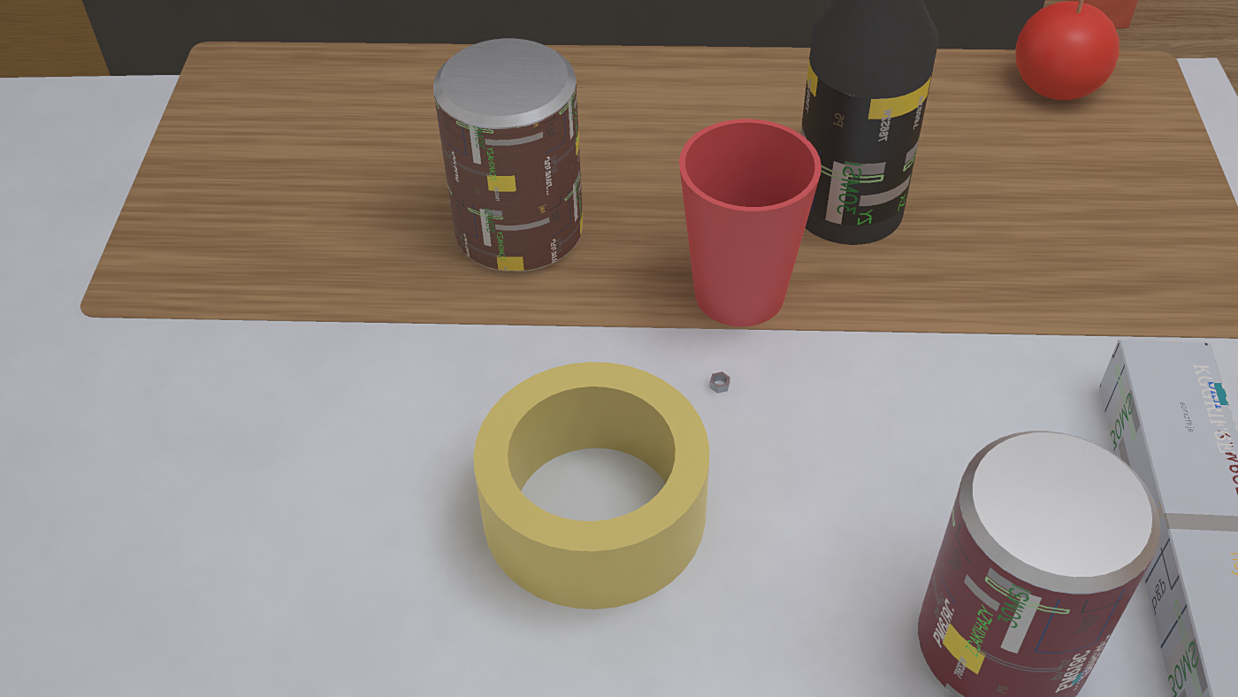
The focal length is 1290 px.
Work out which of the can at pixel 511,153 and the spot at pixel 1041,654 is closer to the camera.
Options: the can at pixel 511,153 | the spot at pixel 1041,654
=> the spot at pixel 1041,654
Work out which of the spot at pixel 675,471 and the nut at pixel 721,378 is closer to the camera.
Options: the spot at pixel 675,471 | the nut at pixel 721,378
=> the spot at pixel 675,471
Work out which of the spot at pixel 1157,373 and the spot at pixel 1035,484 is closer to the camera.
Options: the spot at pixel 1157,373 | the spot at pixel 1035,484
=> the spot at pixel 1035,484
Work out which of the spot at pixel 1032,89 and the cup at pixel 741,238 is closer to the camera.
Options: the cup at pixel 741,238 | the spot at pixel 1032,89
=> the cup at pixel 741,238
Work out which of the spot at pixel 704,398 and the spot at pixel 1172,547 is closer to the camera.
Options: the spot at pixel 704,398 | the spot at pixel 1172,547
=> the spot at pixel 1172,547
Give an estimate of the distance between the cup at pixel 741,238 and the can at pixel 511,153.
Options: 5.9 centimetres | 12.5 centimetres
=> 12.5 centimetres
